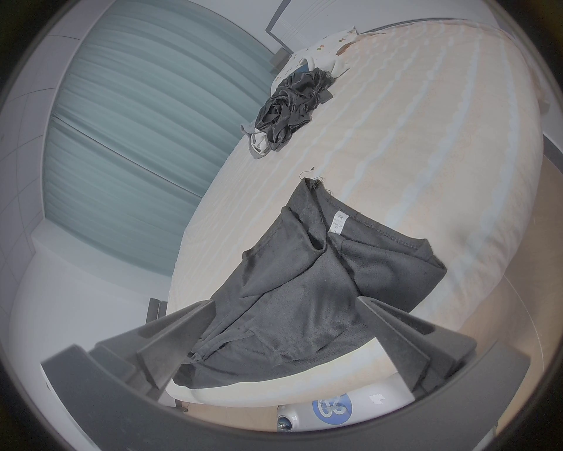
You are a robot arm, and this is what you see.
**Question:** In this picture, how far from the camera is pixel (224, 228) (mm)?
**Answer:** 479 millimeters

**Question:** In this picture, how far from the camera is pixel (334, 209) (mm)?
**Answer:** 188 millimeters

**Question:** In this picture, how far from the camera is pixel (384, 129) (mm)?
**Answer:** 172 millimeters

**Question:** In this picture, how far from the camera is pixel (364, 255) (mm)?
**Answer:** 126 millimeters

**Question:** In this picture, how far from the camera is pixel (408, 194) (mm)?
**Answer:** 126 millimeters

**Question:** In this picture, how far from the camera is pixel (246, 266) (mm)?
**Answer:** 260 millimeters

